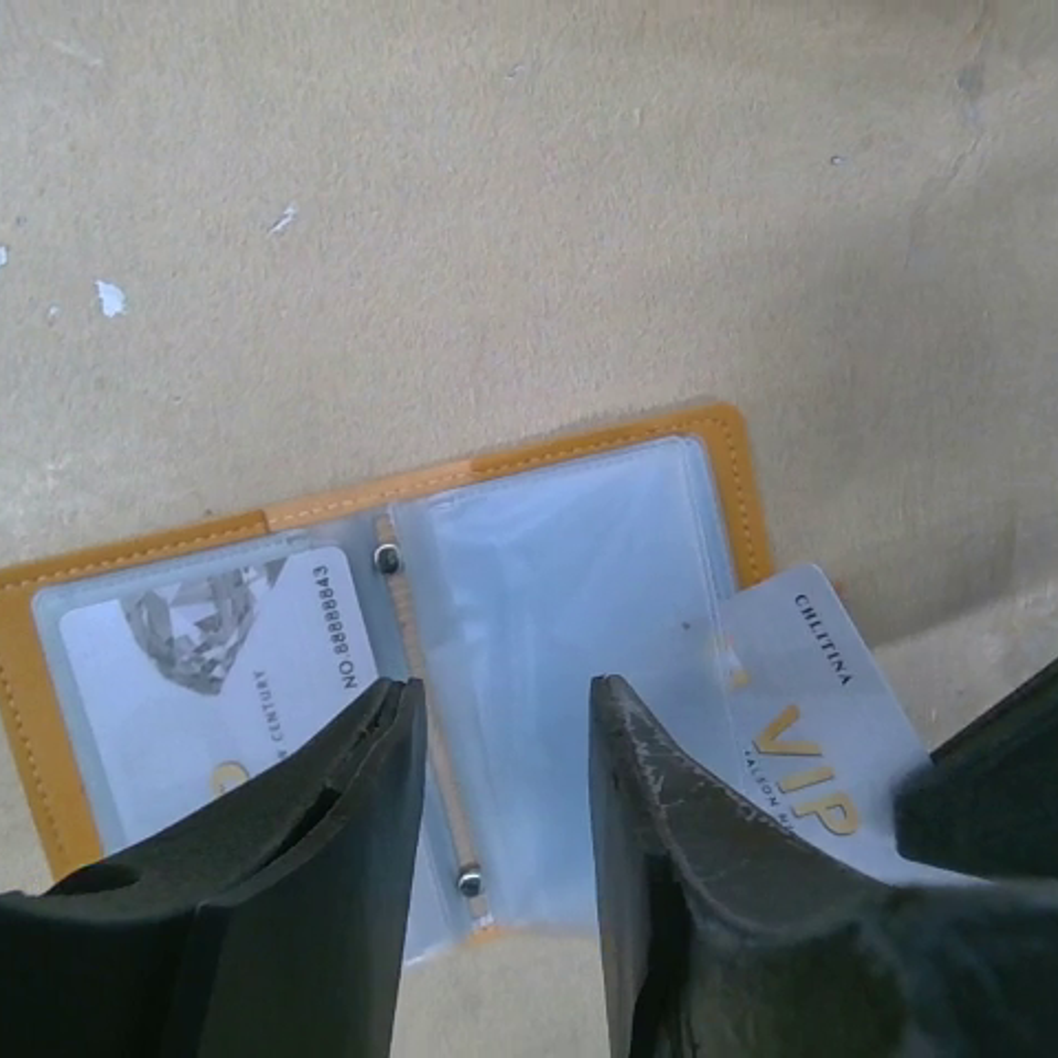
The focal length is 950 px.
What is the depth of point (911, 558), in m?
0.22
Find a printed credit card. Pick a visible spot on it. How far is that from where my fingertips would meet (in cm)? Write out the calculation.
Where the fingertips would meet: at (504, 699), depth ≈ 14.8 cm
Printed credit card: at (219, 660), depth ≈ 18.6 cm
Forward = object depth - fingertip depth = 18.6 - 14.8 = 3.8 cm
Right of the fingertips ≈ -5.8 cm
Down from the fingertips ≈ -0.1 cm
Total distance = sqrt(forward^2 + right^2 + down^2) = sqrt(3.8^2 + (-5.8)^2 + (-0.1)^2) = 6.9 cm
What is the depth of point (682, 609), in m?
0.20
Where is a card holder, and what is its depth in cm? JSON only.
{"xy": [523, 571], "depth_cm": 19.0}
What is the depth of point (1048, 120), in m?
0.21
